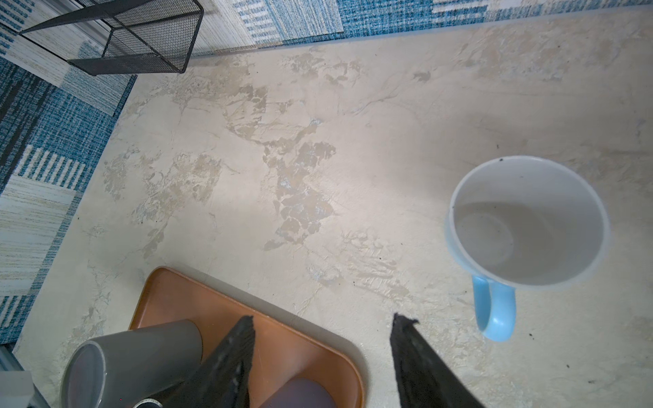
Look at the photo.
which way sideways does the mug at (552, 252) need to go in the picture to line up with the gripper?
left
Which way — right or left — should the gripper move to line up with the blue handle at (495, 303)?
right
